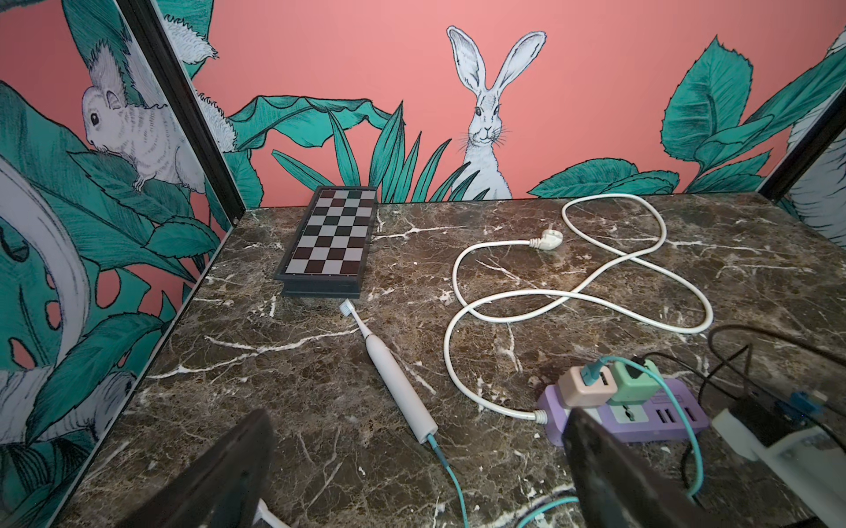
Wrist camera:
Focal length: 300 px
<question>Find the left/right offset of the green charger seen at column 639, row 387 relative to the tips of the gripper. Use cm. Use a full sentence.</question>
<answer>The side-to-side move that centers the gripper on the green charger seen at column 639, row 387 is 21.6 cm right.</answer>
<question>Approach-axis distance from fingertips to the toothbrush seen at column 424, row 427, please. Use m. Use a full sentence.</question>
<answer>Depth-wise, along the approach, the toothbrush seen at column 424, row 427 lies in front of the fingers by 0.139 m.</answer>
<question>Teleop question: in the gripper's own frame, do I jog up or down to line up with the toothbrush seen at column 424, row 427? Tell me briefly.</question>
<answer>You'd move down.</answer>
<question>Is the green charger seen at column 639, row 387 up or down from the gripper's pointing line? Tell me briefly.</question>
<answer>Move down.</answer>
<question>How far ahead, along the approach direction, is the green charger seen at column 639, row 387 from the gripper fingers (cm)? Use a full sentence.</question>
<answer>In the gripper's forward direction, the gap from the tips to the green charger seen at column 639, row 387 measures 13.9 cm.</answer>
